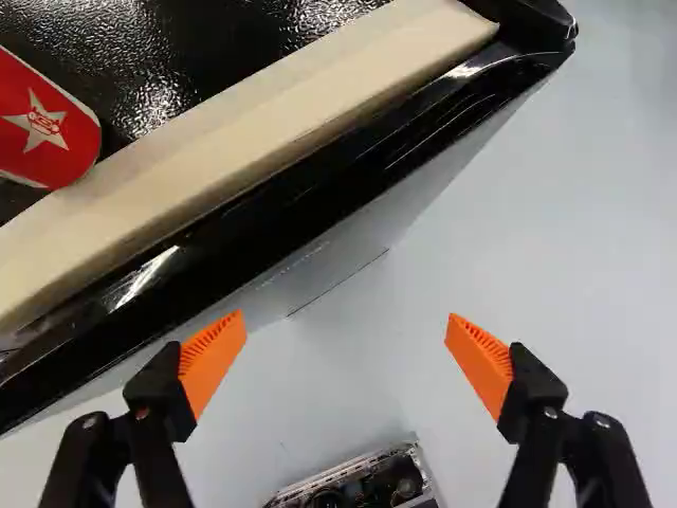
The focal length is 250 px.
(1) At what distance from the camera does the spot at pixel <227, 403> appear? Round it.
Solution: approximately 87 cm
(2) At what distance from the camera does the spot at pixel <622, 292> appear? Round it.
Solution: approximately 94 cm
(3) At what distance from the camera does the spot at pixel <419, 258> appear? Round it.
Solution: approximately 96 cm
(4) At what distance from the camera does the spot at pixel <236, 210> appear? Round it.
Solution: approximately 16 cm
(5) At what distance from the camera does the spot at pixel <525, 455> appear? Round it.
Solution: approximately 9 cm
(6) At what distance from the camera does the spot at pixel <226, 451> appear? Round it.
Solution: approximately 85 cm
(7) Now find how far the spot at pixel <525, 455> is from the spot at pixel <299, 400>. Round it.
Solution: approximately 91 cm
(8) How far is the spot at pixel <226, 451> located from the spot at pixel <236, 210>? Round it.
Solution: approximately 102 cm
